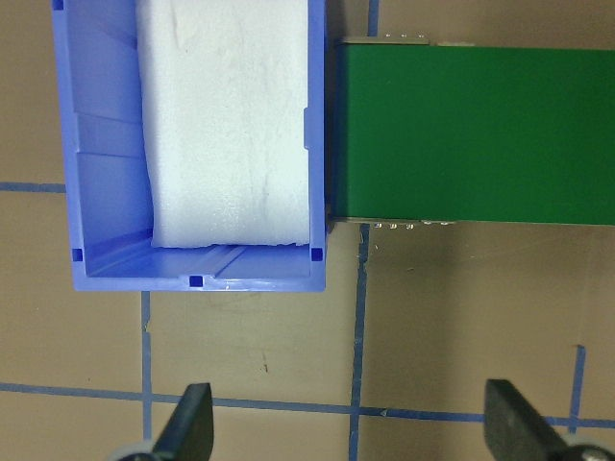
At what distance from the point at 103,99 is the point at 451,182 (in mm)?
309

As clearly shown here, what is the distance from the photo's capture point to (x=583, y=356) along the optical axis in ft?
1.57

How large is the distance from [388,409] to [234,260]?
9.94 inches

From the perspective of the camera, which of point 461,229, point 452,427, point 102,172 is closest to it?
point 102,172

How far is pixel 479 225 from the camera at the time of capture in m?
0.47

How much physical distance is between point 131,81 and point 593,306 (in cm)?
52.4

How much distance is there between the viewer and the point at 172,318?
1.644 feet

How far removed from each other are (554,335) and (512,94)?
265mm

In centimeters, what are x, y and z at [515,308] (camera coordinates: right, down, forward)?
(22.0, 8.2, 47.7)

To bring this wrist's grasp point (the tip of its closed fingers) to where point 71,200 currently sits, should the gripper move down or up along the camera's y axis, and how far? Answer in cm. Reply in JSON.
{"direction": "up", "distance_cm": 8.3}

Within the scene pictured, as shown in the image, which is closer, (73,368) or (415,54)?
(415,54)

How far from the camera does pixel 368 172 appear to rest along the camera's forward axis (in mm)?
396

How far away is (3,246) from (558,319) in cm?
61.7

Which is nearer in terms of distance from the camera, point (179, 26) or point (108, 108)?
point (108, 108)

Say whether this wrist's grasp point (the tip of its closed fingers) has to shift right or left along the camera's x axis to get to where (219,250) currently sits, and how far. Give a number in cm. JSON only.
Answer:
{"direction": "left", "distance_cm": 10.2}

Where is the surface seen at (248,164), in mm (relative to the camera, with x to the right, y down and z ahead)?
(-61, -67, 441)

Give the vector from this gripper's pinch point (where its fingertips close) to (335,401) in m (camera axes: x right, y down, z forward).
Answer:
(0.017, 0.134, 0.343)

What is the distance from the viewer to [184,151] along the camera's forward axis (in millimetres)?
444

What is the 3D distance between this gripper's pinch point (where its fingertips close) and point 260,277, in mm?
200

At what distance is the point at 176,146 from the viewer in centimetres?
44.4

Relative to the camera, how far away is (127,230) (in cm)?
42.0

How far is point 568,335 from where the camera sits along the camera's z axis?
0.48m

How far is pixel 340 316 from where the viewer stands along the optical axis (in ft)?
1.60

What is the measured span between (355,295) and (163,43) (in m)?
0.32

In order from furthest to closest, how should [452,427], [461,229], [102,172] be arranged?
[452,427] → [461,229] → [102,172]

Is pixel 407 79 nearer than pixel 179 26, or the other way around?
pixel 407 79

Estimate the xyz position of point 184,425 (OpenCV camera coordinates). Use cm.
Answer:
(-3.3, 5.2, 11.8)
